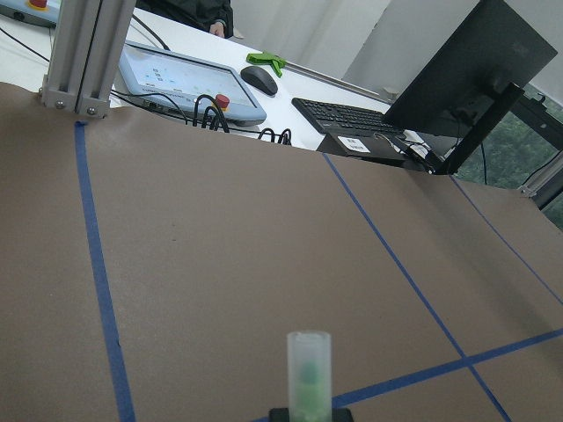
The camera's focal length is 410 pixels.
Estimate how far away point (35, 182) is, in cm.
37.4
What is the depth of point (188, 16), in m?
1.51
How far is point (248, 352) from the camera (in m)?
0.35
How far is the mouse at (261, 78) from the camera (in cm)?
108.3
